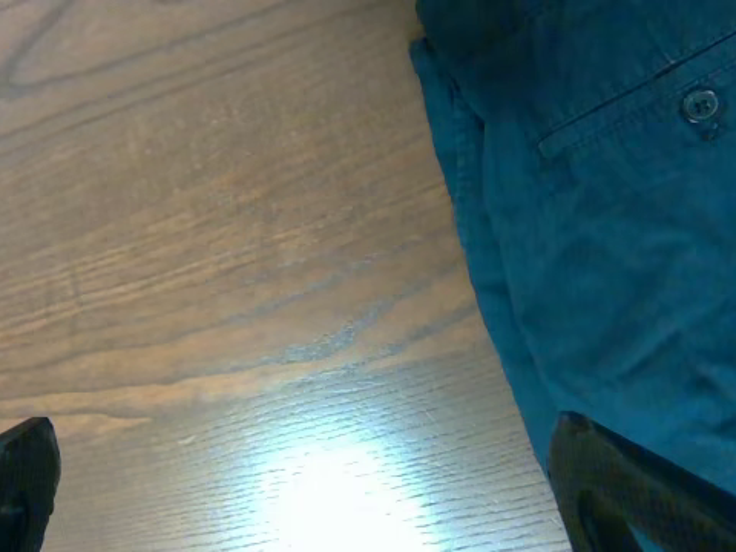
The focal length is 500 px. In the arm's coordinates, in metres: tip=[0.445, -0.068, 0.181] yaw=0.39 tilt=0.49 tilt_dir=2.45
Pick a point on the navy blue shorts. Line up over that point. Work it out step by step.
Navy blue shorts: pixel (626, 230)
Going straight down, the gripper lands at: (383, 337)
Offset right in the picture ~ 0.114 m
Offset up in the picture ~ 0.057 m
Picture right, in the arm's axes = (cos(yaw), sin(yaw)) = (cos(0.39), sin(0.39)) = (0.925, 0.380)
Picture up, in the arm's axes = (-sin(yaw), cos(yaw)) = (-0.380, 0.925)
Move = offset right * picture right + offset up * picture up = 0.114 * (0.925, 0.380) + 0.057 * (-0.380, 0.925) = (0.084, 0.096) m
Target = tip + move = (0.445, -0.068) + (0.084, 0.096) = (0.529, 0.028) m
Length of the move = sqrt(0.084**2 + 0.096**2) = 0.128 m
Lined up already (within 0.02 m)? 0.128 >= 0.02, so no
